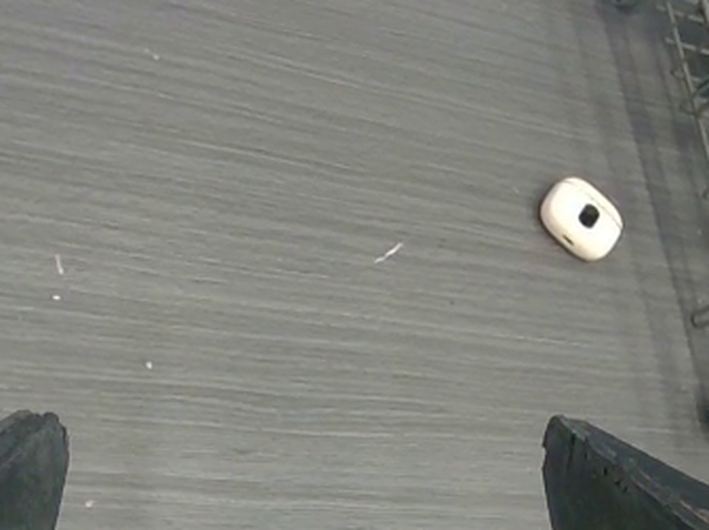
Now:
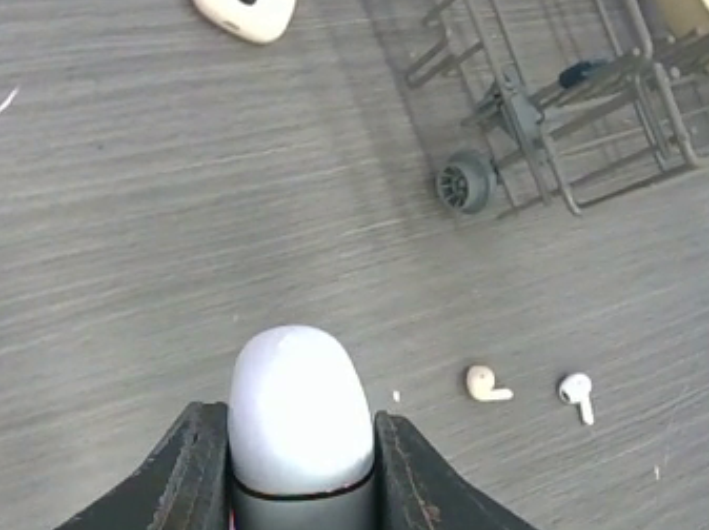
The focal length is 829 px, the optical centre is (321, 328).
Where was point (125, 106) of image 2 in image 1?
[475, 277]
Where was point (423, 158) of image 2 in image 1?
[698, 386]
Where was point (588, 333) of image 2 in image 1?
out of view
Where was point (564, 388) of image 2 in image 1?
out of view
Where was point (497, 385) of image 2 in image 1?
out of view
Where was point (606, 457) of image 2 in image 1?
out of view
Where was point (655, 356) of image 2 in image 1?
out of view
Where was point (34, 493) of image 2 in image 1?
out of view
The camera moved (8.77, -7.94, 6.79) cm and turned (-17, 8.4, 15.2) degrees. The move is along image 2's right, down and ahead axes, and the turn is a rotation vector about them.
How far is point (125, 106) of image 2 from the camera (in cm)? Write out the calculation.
Match in image 1: (475, 277)
Lens distortion: small
With the camera's turn undone = (475, 277) rotated by (17, -8.4, -15.2) degrees = (305, -2)
Parallax in x = 305 − 125 = 180 px
Pixels from centre = 305 − 321 = -16 px
Depth = (focal length × move right − pixels from centre × move ahead) ÷ parallax = (829 × 8.77 − (-16) × 6.79) ÷ 180 = (7270.33 − (-108.64)) ÷ 180 = 7378.97 ÷ 180 = 41.0 cm
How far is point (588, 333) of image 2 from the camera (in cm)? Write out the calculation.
Match in image 1: out of view, so can't triangulate
Estimated depth ≈ 50.0 cm
